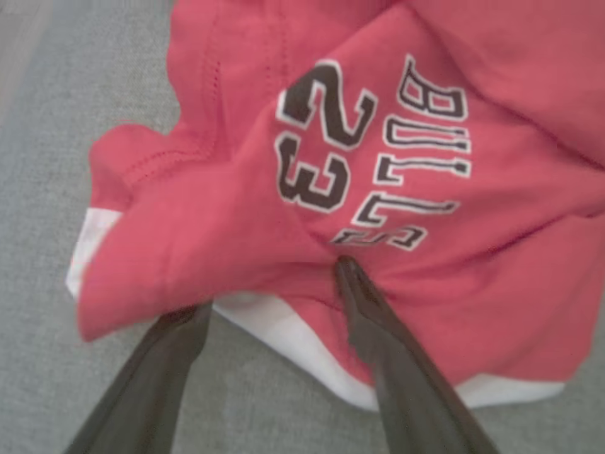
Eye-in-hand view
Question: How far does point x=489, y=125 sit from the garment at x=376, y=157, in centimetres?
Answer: Looks like 3.1 centimetres.

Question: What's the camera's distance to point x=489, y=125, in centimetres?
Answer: About 8.6 centimetres from the camera.

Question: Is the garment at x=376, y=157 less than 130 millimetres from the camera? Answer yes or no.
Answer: yes

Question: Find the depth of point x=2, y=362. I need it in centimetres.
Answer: Roughly 9.7 centimetres from the viewpoint.

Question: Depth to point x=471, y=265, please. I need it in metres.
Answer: Looks like 0.082 metres.

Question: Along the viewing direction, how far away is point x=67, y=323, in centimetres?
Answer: Looks like 9.7 centimetres.

